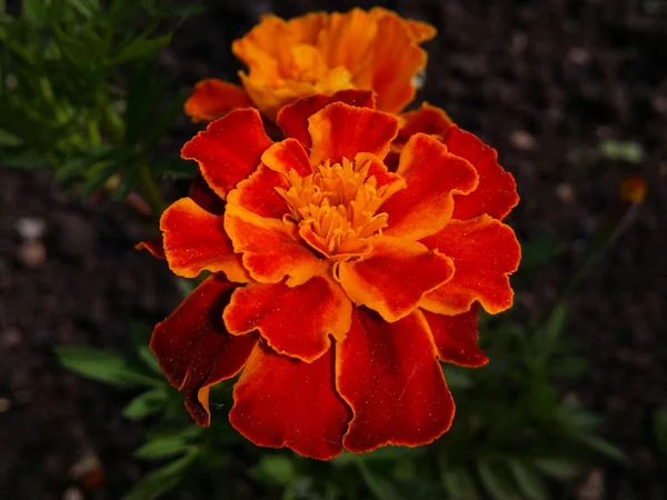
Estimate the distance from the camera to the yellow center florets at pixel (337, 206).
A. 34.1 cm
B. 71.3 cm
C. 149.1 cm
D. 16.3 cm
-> D
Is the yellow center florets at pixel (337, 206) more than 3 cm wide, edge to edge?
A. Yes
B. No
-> B
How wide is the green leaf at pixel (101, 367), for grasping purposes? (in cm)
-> 0.6 cm
